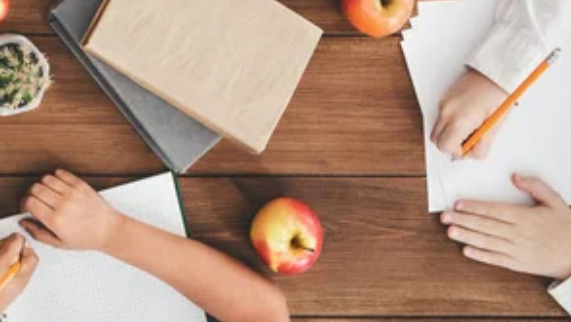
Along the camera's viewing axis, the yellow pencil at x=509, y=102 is 1.29 metres out.
